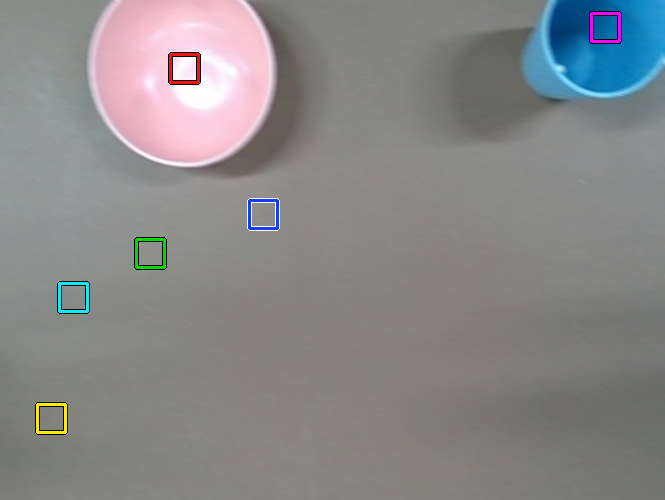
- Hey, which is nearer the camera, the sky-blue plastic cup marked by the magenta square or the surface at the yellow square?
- Comparing how far the sky-blue plastic cup marked by the magenta square and the surface at the yellow square are from the camera, the nearer is the sky-blue plastic cup marked by the magenta square.
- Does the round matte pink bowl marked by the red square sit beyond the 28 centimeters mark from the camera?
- yes
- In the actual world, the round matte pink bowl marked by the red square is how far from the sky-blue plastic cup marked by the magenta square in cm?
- Measured in 3D, the distance from the round matte pink bowl marked by the red square to the sky-blue plastic cup marked by the magenta square is 32 centimeters.
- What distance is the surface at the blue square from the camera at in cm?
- The camera is separated from the surface at the blue square by 53 centimeters.
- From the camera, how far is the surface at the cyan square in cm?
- The camera sees the surface at the cyan square at a depth of 54 centimeters.
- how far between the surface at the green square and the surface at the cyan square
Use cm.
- Taking depth into account, the surface at the green square and the surface at the cyan square are 8 centimeters apart.
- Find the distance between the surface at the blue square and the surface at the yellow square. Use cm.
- The direct distance between the surface at the blue square and the surface at the yellow square works out to 26 centimeters.
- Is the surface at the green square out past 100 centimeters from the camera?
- no
